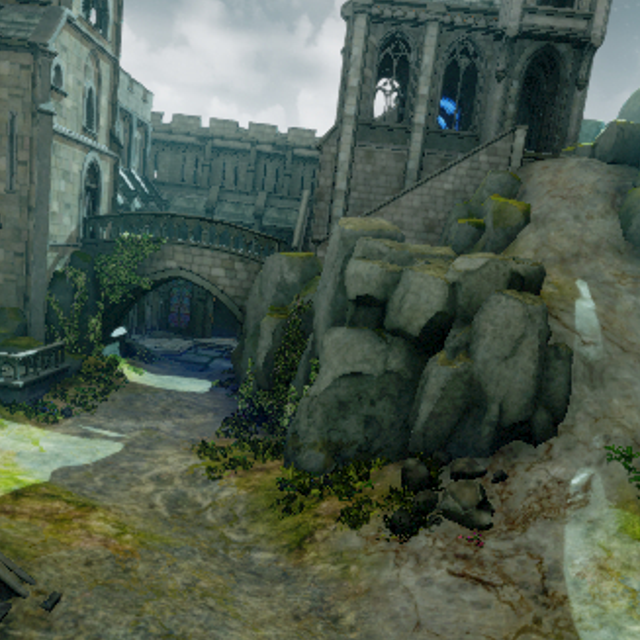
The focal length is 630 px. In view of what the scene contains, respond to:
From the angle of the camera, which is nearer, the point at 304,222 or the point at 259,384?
the point at 259,384

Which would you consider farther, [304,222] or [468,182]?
[304,222]

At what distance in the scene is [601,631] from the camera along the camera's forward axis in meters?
11.1

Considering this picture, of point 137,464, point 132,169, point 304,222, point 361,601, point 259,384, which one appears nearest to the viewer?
point 361,601

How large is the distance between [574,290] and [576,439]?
644 cm

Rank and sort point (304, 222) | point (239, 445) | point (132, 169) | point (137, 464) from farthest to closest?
point (304, 222) > point (132, 169) > point (239, 445) > point (137, 464)

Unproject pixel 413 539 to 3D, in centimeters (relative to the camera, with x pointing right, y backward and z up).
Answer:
(216, -1411, -508)

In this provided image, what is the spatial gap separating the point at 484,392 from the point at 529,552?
14.6 feet

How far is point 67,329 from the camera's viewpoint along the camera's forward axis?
2682 cm

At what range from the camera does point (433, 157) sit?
3098 cm

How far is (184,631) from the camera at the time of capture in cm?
1028

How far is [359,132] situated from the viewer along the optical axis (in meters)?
31.3

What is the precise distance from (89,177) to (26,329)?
8228 millimetres

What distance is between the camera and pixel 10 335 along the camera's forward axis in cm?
2478

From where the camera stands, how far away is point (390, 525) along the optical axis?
1444cm

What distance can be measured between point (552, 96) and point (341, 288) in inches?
761

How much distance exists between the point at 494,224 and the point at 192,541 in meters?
17.0

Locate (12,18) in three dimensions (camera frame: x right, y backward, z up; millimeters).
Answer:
(-12210, -25647, 11851)

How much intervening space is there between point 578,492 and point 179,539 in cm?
936

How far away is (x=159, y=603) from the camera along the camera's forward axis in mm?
11031

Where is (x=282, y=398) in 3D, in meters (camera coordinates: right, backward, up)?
(-1.49, -24.61, -3.17)

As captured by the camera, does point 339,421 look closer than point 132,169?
Yes

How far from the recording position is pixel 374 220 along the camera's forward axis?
23.6 metres
